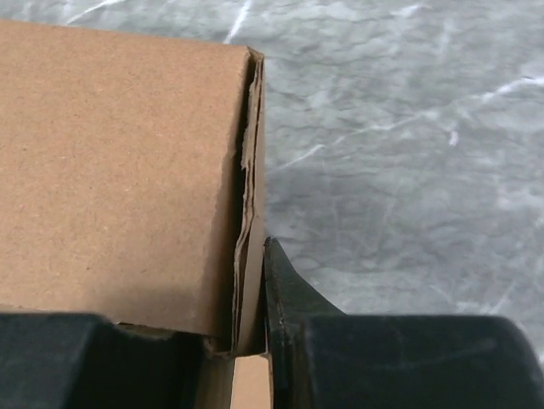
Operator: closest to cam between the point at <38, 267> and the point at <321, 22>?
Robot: point at <38, 267>
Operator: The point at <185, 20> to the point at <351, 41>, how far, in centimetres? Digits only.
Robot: 10.7
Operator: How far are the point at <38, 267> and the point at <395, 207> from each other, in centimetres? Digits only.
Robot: 20.7
